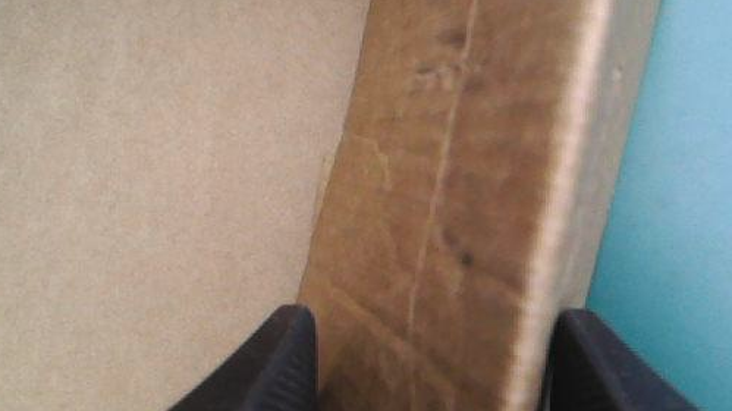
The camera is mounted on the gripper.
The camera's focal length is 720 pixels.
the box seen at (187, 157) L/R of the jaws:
left
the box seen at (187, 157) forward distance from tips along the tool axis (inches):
3.4
